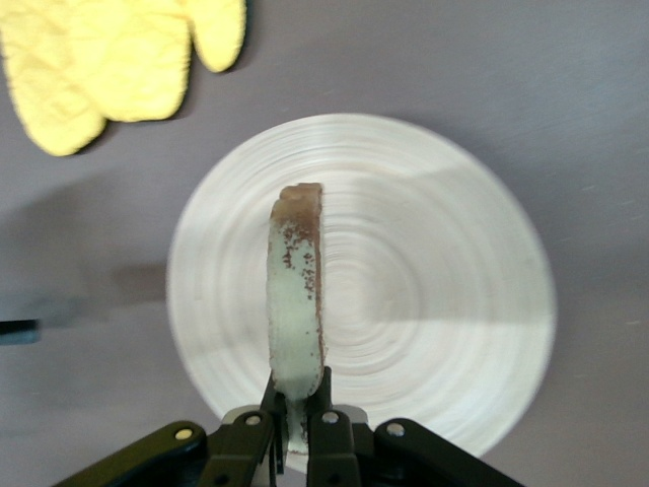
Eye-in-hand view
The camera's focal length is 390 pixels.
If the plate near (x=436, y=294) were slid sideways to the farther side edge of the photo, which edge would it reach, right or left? left
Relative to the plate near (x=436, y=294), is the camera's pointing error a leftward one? yes
